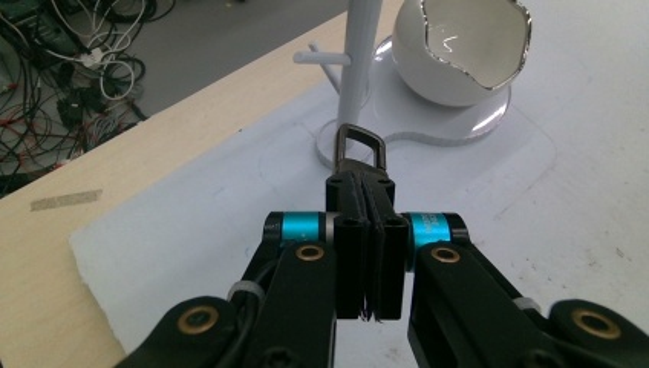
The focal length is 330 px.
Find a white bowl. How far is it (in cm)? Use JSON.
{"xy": [461, 39], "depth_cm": 36.9}
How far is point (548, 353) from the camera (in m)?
0.048
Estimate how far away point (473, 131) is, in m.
0.360
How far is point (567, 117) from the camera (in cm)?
38.9
